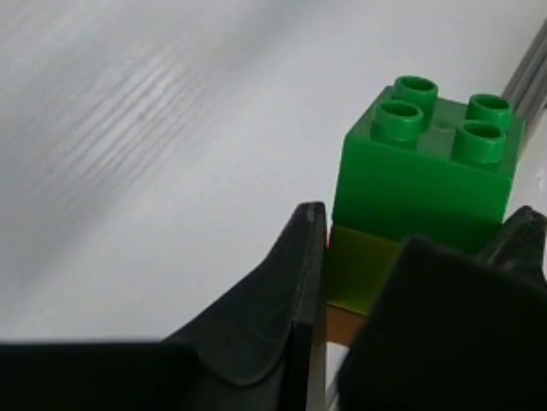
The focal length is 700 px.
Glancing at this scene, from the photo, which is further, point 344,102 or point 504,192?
point 344,102

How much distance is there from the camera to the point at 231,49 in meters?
0.314

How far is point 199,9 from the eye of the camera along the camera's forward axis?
30.0cm

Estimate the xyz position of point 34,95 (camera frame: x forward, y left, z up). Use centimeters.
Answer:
(25.9, 8.4, 3.9)

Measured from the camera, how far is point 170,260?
30.9cm

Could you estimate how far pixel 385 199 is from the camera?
0.132m

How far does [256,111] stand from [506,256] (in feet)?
0.754

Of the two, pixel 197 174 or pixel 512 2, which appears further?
pixel 512 2

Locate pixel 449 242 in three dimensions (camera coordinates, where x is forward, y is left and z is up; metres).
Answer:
(0.131, -0.034, -0.007)

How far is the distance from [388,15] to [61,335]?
9.22 inches

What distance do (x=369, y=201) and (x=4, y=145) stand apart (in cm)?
16.6

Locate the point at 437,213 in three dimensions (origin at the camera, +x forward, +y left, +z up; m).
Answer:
(0.129, -0.031, -0.002)

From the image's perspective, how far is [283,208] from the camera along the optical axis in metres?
0.349

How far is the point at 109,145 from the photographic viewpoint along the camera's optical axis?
28.2cm

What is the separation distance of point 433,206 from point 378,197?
1.1 cm

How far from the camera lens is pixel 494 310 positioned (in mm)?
44

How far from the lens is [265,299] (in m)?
0.097

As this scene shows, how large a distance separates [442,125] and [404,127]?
0.014 metres

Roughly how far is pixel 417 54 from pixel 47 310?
248 millimetres

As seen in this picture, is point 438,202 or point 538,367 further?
point 438,202

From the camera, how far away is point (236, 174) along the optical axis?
327 mm

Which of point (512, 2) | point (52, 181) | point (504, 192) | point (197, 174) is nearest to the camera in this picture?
point (504, 192)

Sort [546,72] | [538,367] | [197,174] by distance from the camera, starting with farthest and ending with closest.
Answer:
[546,72], [197,174], [538,367]
